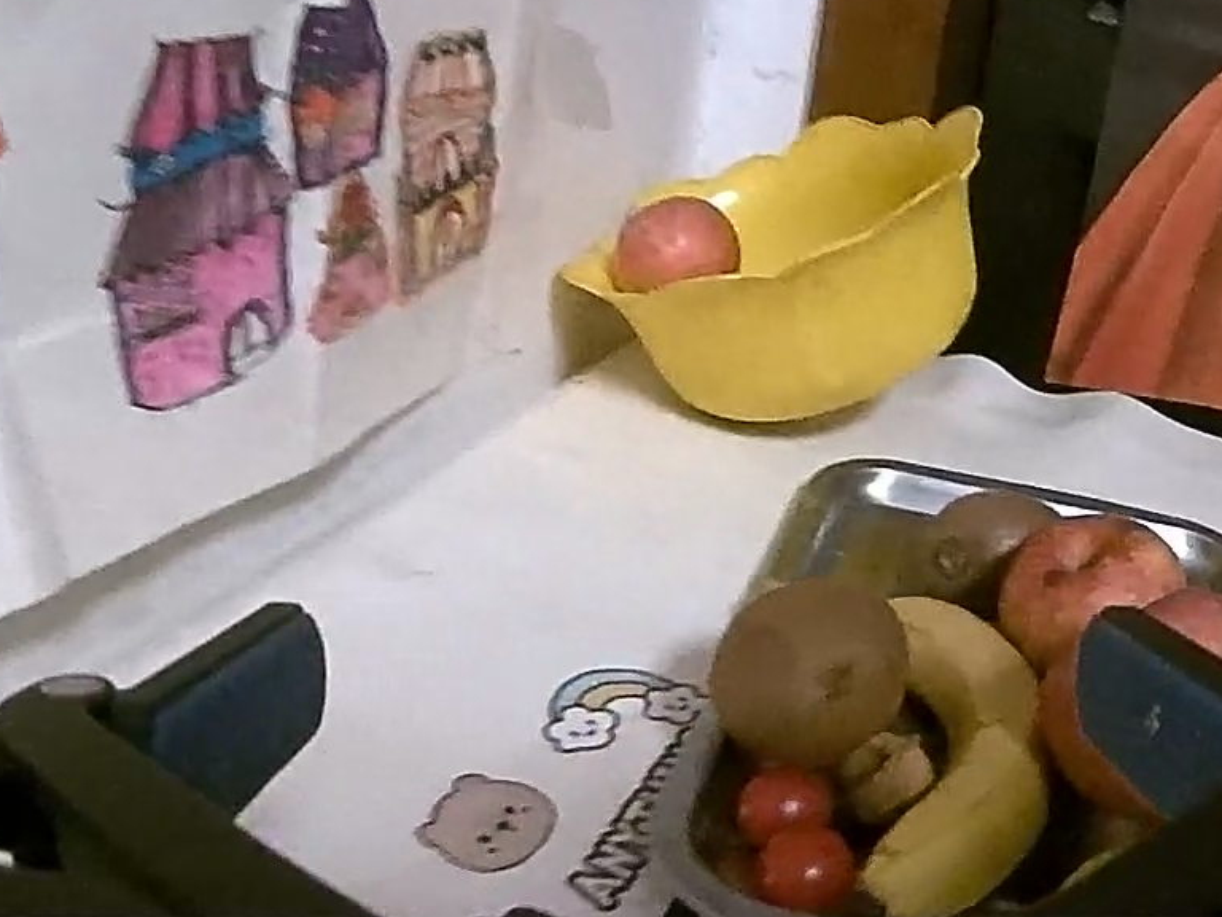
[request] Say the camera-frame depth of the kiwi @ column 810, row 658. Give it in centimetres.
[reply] 29.6
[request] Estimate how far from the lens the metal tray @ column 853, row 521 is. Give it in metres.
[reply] 0.499
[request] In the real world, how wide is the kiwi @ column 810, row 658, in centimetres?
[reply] 5.5
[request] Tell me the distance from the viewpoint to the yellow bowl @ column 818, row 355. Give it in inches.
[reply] 21.0
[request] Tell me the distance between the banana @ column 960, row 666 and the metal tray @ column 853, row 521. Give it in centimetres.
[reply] 14.6
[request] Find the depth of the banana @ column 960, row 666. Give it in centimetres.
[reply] 35.5
